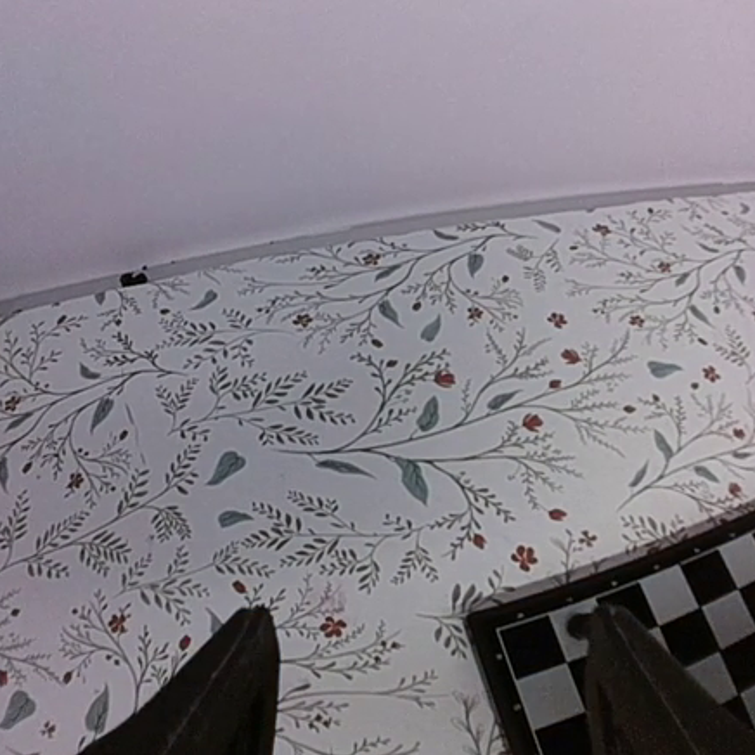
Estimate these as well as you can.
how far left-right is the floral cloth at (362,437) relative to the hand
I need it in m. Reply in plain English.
The left/right displacement of the floral cloth at (362,437) relative to the tool tip is 0.05 m to the left.
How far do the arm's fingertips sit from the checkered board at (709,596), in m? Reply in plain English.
The gap between the jaw tips and the checkered board at (709,596) is about 0.31 m.
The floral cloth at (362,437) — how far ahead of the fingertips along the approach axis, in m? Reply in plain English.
For the fingertips to be even with the floral cloth at (362,437), the arm must advance 0.28 m.
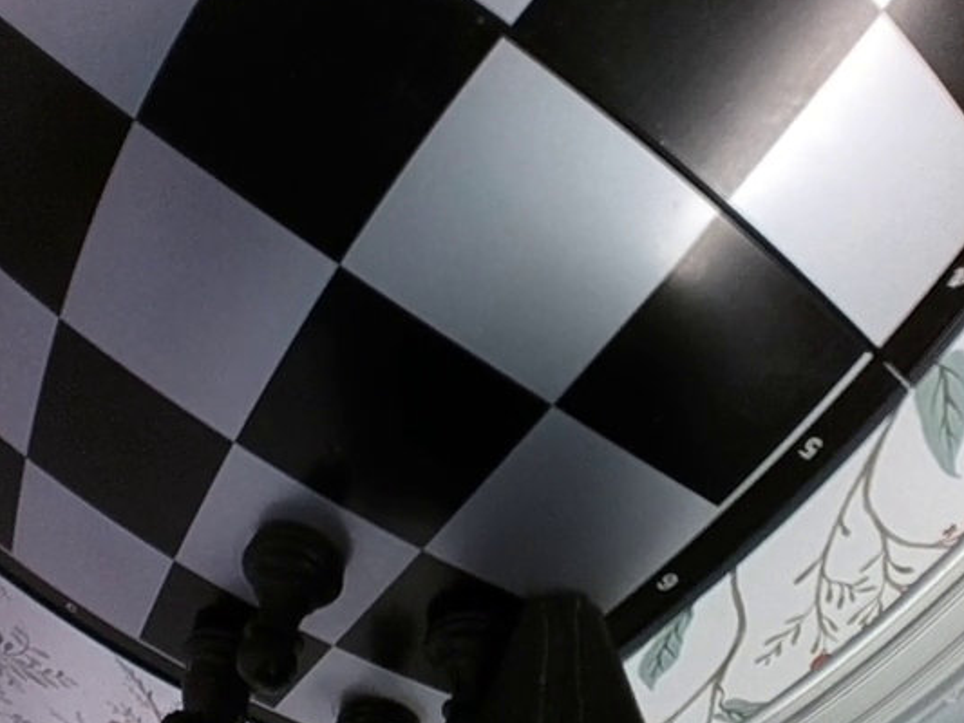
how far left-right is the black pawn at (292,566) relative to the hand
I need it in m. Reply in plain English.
The left/right displacement of the black pawn at (292,566) relative to the tool tip is 0.04 m to the left.
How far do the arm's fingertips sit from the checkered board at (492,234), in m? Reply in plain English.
The gap between the jaw tips and the checkered board at (492,234) is about 0.07 m.
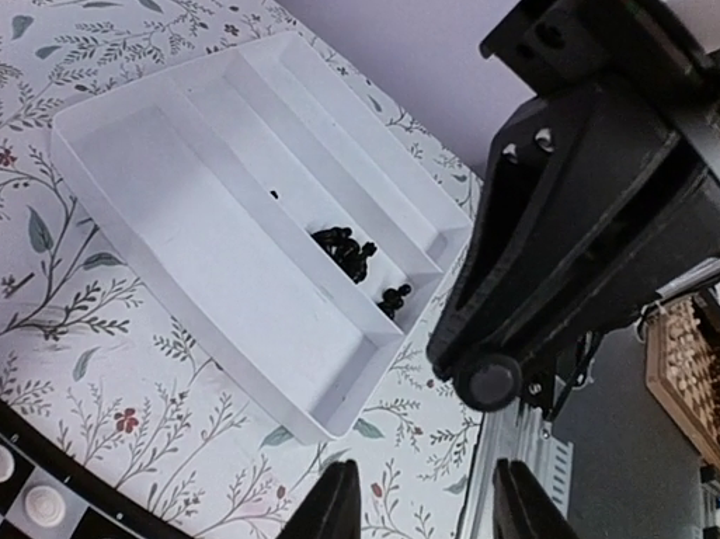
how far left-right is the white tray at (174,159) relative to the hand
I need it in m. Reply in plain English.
The left/right displacement of the white tray at (174,159) relative to the tool tip is 0.18 m to the left.
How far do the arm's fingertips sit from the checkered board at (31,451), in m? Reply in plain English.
The gap between the jaw tips and the checkered board at (31,451) is about 0.20 m.
